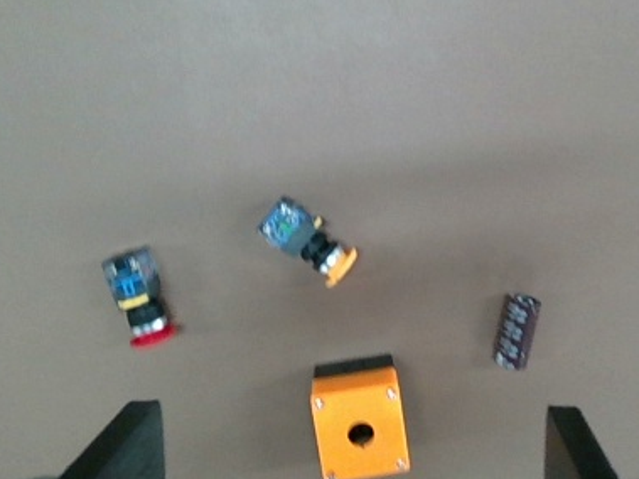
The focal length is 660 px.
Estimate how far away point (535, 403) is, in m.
0.610
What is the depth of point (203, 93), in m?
0.536
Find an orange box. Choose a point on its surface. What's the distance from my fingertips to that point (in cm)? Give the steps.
Where the fingertips would meet: at (360, 422), depth ≈ 16.4 cm
Orange box: at (356, 402), depth ≈ 52.9 cm
Forward = object depth - fingertip depth = 52.9 - 16.4 = 36.5 cm
Right of the fingertips ≈ -2.7 cm
Down from the fingertips ≈ 11.7 cm
Straight-line distance = √(forward² + right² + down²) = √(36.5² + (-2.7)² + 11.7²) = 38.4 cm
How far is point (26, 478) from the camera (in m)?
0.575
